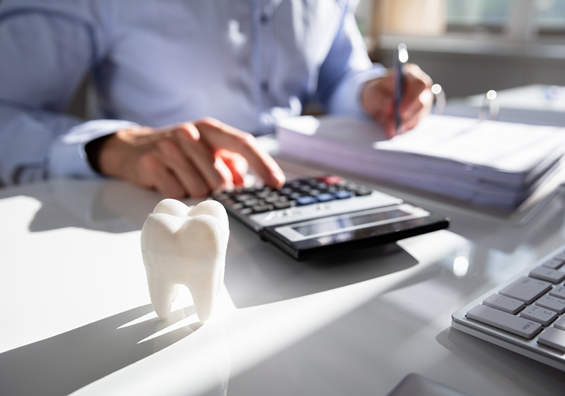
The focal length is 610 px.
[request] What depth would a depth sensor at the camera report for pixel (x=491, y=338)? Give it in cm.
[reply] I'd estimate 33.0cm.
[request] What's the camera's distance to the black pen? Give it in cm.
[reply] It's roughly 67.9cm from the lens.
[request] 14cm: is pixel (x=555, y=331) farther than that from the camera? True or false?
[reply] true
[request] Depth comparison between the black calculator and the white tooth model: which is farther?
[reply] The black calculator, it's more distant.
